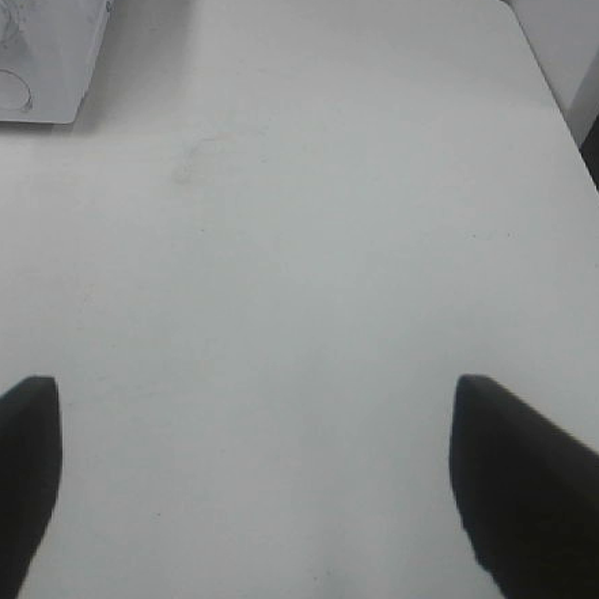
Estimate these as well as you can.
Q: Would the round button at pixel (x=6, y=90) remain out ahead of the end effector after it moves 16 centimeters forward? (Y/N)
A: Y
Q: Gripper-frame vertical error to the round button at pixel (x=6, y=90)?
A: I'd say 0.2 centimeters up.
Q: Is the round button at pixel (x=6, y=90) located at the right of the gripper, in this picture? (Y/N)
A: N
